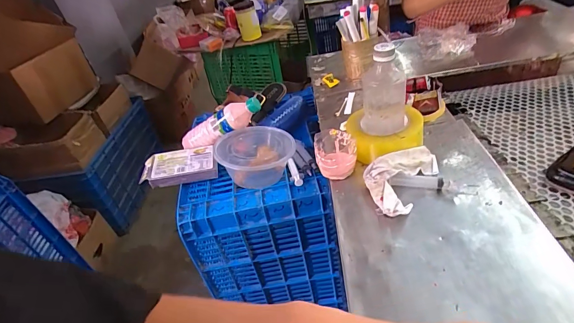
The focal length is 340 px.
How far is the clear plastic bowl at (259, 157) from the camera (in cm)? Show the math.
Endpoints: (213, 151), (295, 151)
True size ≈ 17.8 cm
Apparent size = 295 - 213 = 82 px
Distance = focal length · true size / apparent size = 340 · 17.8 / 82 = 73.8 cm
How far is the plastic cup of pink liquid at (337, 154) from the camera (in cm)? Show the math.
Endpoints: (335, 128), (335, 180)
True size ≈ 8.4 cm
Apparent size = 180 - 128 = 52 px
Distance = focal length · true size / apparent size = 340 · 8.4 / 52 = 54.9 cm
